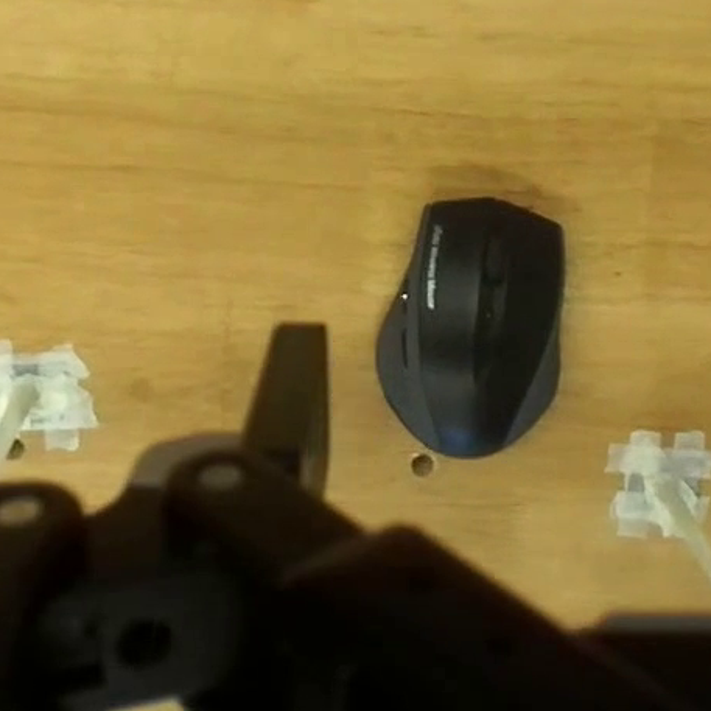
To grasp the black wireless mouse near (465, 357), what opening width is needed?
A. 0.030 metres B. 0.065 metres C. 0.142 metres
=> B
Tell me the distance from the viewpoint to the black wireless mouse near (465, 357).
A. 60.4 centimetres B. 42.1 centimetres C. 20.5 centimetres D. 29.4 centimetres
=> B
